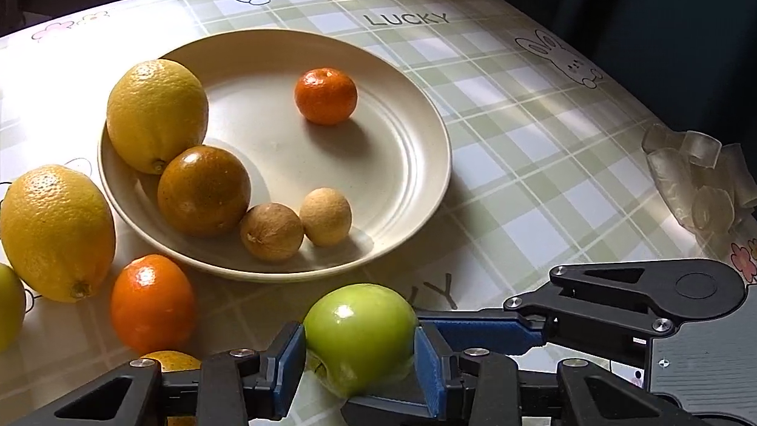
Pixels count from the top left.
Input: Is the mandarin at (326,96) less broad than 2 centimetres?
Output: No
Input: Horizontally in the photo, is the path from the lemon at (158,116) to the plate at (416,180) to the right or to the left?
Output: right
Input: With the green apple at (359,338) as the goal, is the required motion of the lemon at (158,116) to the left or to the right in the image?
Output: right
